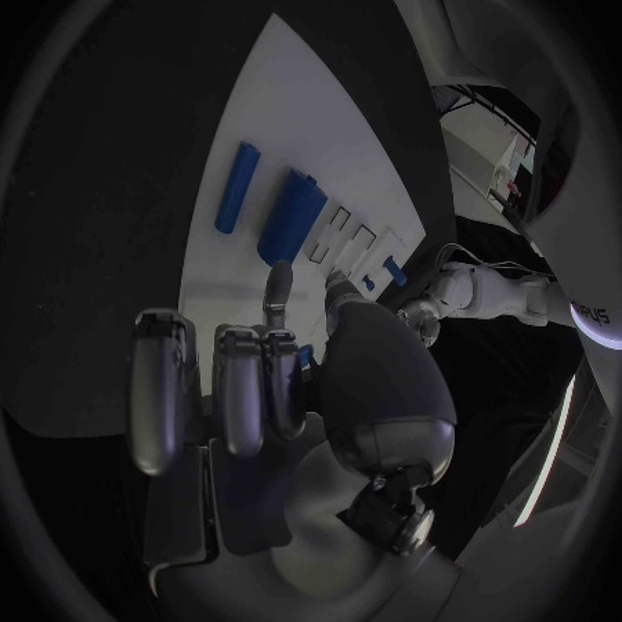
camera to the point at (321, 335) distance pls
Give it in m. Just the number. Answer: 0.357
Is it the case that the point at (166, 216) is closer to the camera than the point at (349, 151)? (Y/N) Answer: Y
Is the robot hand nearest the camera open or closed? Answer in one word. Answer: Open
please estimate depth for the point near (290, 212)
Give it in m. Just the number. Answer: 0.123
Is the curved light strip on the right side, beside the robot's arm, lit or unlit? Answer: The light strip is lit and glowing white.
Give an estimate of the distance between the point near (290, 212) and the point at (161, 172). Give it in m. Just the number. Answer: 0.088
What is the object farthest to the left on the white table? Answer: It is a long, thin blue bar-shaped piece.
